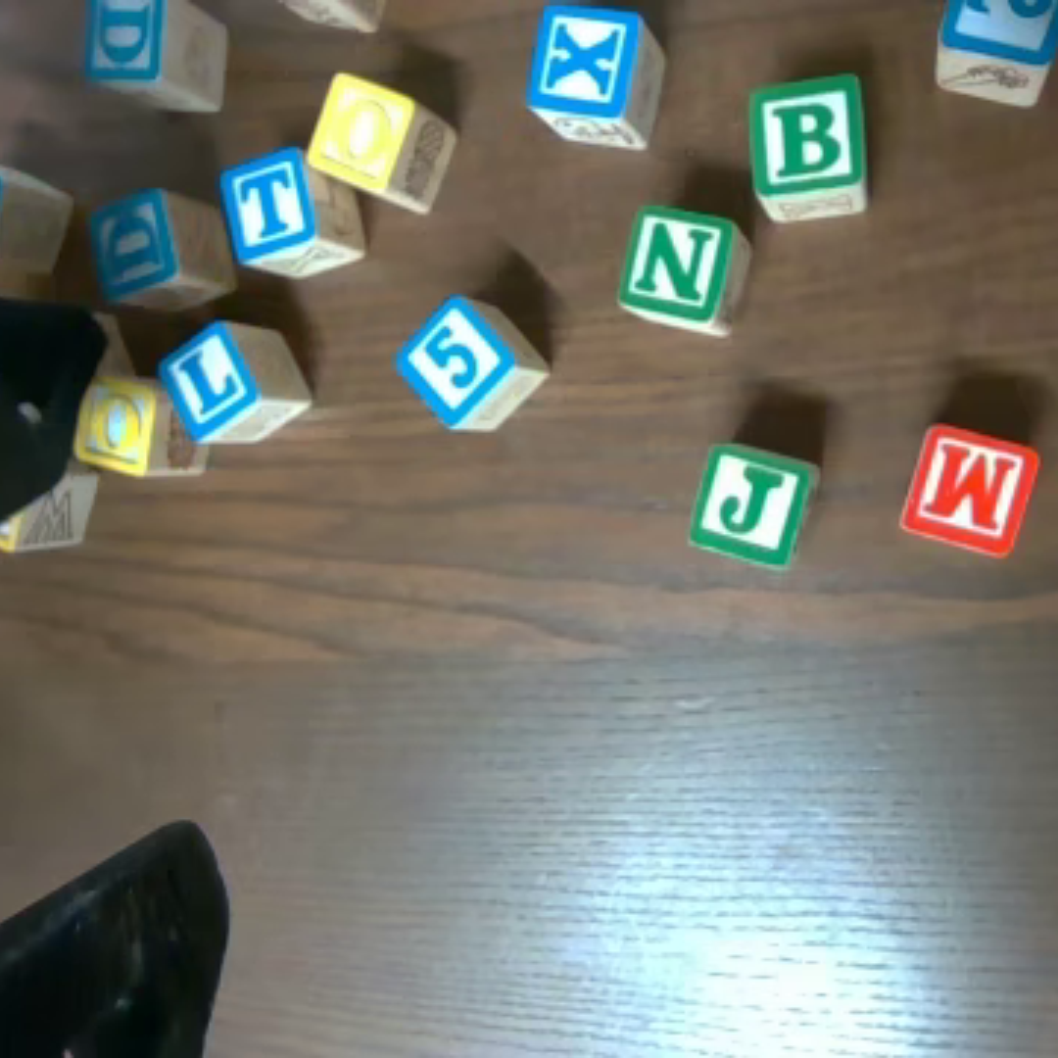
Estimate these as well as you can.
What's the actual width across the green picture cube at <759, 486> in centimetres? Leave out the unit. 3.1
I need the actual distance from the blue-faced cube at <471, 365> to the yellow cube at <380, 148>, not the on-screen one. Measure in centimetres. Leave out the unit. 7.3
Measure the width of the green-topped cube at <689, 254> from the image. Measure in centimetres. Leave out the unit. 3.5
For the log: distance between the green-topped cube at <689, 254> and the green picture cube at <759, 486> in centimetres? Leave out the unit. 6.9
